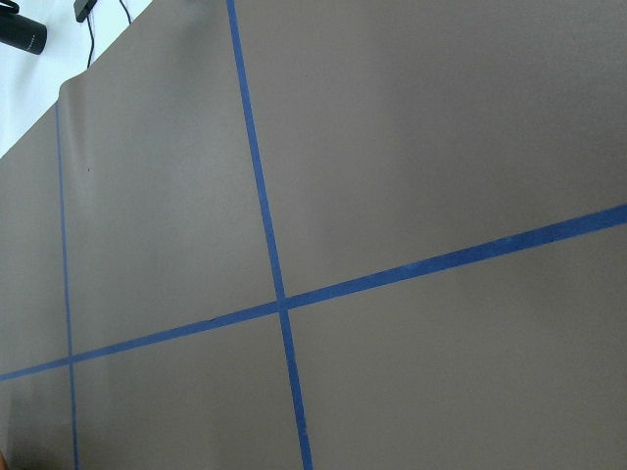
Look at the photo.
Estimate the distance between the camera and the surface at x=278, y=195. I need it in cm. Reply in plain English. The camera is separated from the surface at x=278, y=195 by 40.0 cm.
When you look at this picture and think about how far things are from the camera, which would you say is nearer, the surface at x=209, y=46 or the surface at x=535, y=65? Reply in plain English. Comparing how far the surface at x=209, y=46 and the surface at x=535, y=65 are from the camera, the nearer is the surface at x=535, y=65.
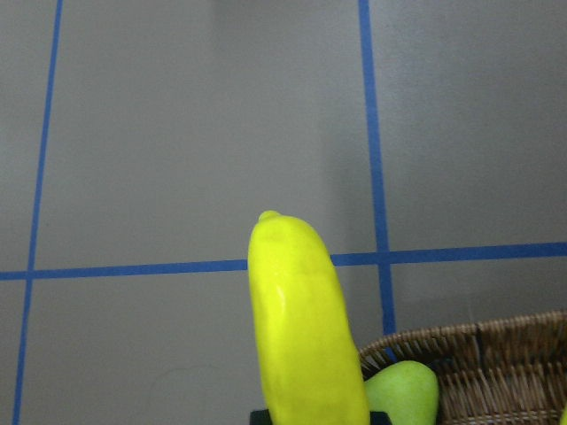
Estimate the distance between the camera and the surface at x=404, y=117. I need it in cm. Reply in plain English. The camera is separated from the surface at x=404, y=117 by 35.6 cm.
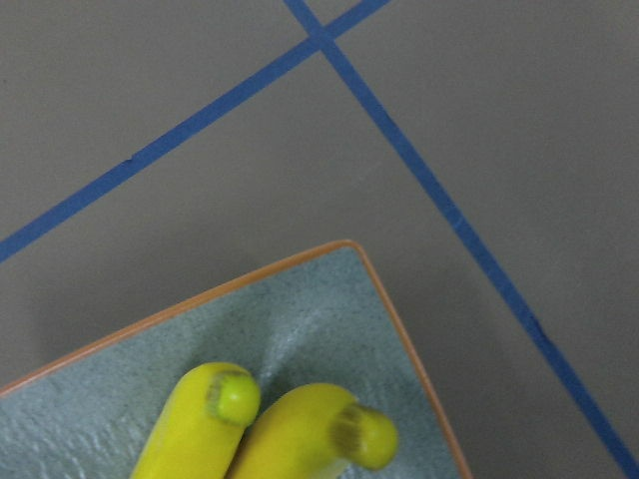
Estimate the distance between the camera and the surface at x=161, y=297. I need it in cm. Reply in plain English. The camera is separated from the surface at x=161, y=297 by 26.0 cm.
